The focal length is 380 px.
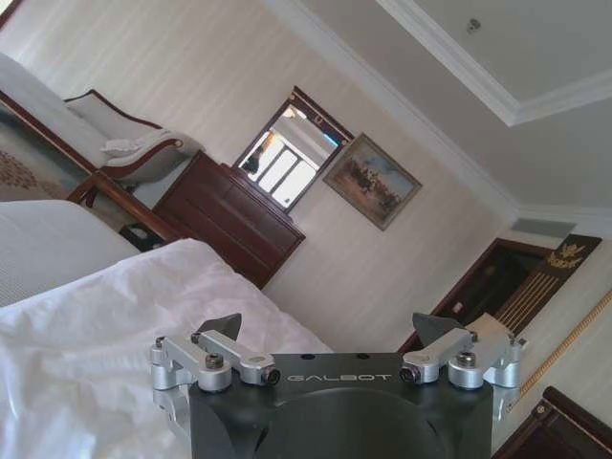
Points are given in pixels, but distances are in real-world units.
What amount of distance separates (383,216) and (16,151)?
313.3 centimetres

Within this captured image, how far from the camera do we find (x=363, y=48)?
3373 millimetres

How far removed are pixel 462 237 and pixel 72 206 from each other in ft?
11.44

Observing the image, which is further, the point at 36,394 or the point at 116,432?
the point at 116,432

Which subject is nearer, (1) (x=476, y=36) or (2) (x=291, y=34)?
(1) (x=476, y=36)

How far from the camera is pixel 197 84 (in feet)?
11.66

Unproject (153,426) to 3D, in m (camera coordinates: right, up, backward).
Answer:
(-0.254, -0.318, -0.617)

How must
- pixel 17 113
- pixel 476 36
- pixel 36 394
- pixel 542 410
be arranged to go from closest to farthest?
pixel 36 394 → pixel 542 410 → pixel 476 36 → pixel 17 113

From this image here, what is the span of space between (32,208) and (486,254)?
12.300 feet

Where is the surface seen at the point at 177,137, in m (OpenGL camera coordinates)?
(-0.995, 0.742, -2.878)

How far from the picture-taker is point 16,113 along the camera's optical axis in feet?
9.05

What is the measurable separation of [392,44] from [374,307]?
96.37 inches

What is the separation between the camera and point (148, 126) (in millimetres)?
3473

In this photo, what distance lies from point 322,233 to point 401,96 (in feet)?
5.04

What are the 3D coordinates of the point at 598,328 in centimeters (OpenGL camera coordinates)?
(175.9, -57.1, -226.4)

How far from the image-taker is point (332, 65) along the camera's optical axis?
3621 mm

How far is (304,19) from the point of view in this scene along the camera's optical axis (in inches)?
139.70

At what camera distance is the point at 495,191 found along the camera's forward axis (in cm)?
383.8

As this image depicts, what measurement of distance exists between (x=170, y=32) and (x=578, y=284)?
13.014ft

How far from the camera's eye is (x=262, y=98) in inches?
142.09

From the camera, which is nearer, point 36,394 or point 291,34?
point 36,394

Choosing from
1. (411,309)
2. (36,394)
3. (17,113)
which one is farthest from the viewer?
(411,309)

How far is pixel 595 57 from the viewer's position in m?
1.96
